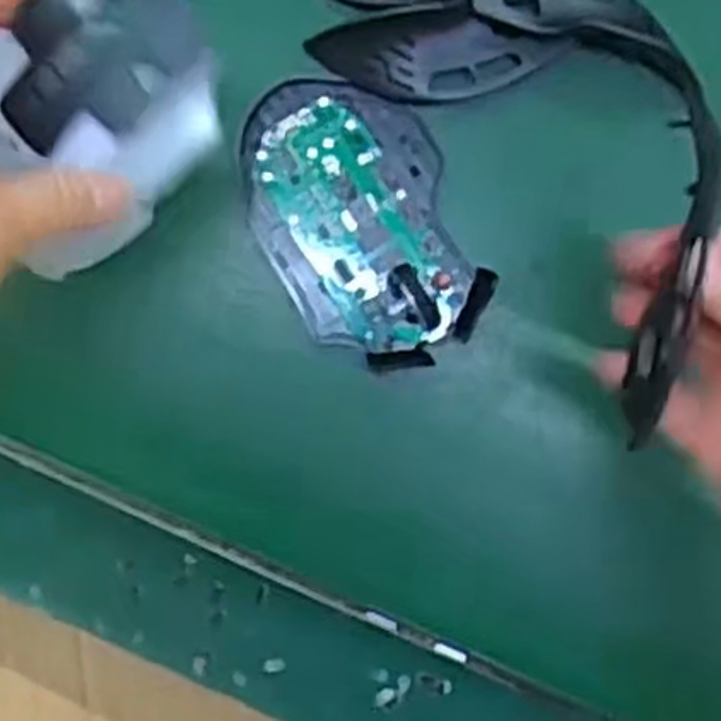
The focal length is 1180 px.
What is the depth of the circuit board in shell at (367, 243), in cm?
44.4
